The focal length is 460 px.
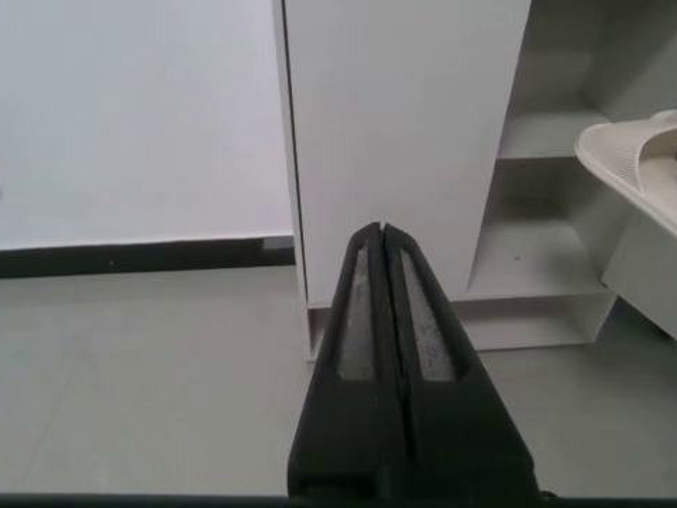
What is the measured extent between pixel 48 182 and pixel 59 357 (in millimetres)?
263

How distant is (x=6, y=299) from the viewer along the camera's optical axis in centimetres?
74.3

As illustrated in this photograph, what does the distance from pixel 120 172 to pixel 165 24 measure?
22.9 cm

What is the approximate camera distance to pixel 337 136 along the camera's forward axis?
1.439 feet

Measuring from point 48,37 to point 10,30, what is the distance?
4.4 cm

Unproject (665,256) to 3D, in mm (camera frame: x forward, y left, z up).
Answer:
(517, -375, -2)

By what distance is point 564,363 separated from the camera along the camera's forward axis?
677 mm

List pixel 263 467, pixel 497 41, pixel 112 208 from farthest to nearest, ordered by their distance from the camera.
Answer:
pixel 112 208
pixel 263 467
pixel 497 41

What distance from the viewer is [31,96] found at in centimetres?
61.4

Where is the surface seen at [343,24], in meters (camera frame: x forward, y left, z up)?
(0.378, -0.003, 0.190)

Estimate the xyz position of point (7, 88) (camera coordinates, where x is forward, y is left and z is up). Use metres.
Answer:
(0.606, 0.442, 0.221)

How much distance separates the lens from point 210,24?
1.902 feet

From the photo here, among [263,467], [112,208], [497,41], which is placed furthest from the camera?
[112,208]

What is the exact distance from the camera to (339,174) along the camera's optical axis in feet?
1.53

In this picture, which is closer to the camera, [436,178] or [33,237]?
[436,178]

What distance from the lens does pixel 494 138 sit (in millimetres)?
456

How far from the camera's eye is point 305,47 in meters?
0.39

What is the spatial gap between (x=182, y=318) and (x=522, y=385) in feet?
1.71

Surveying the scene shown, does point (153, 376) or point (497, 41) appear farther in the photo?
point (153, 376)

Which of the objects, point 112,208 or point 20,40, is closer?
point 20,40

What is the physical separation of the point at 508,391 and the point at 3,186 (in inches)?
31.54

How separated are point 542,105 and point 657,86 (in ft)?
0.51

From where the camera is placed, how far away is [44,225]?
0.73 metres
